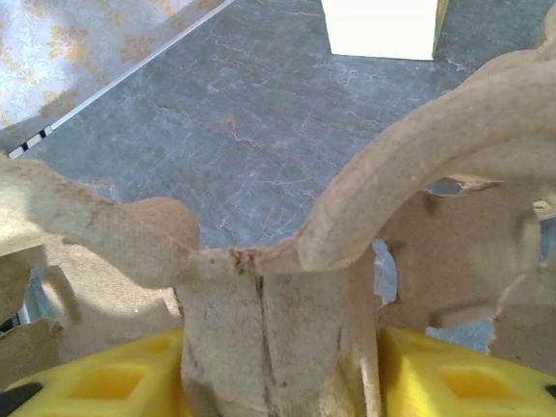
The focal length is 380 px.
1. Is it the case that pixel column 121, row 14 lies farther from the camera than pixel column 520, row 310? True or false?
true
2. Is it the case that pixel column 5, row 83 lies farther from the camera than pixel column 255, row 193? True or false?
true
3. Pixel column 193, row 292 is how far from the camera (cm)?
The depth of pixel column 193, row 292 is 6.1 cm.
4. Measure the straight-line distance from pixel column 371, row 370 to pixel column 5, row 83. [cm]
The distance from pixel column 371, row 370 to pixel column 5, row 83 is 61.9 cm.
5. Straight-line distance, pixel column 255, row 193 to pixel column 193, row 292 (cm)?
The real-world distance between pixel column 255, row 193 and pixel column 193, row 292 is approximately 31.4 cm.
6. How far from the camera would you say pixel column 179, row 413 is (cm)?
The estimated depth of pixel column 179, row 413 from the camera is 7.8 cm.
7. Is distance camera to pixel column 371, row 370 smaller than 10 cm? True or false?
true
